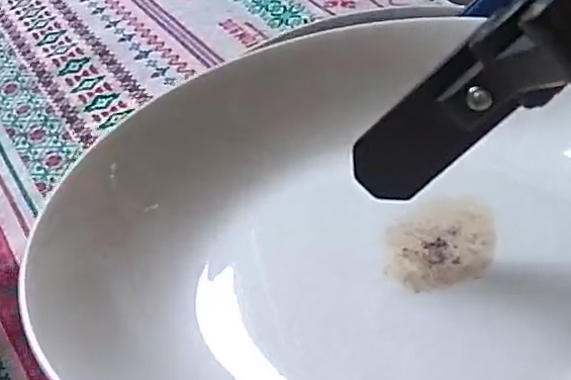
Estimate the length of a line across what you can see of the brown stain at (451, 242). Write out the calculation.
Actual span ≈ 2.6 cm
Opposite edges: (387, 253), (495, 235)
Span in the image = sqrt((495 - 387)^2 + (253 - 235)^2) = 109 px
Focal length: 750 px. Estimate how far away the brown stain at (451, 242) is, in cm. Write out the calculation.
Distance = focal length * actual span / span in the image = 750 * 2.6 / 109 = 17.9 cm
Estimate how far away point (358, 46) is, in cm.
21.5
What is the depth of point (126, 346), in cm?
14.5
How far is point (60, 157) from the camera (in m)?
0.28
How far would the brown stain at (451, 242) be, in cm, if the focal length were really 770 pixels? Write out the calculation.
Distance = focal length * actual span / span in the image = 770 * 2.6 / 109 = 18.4 cm
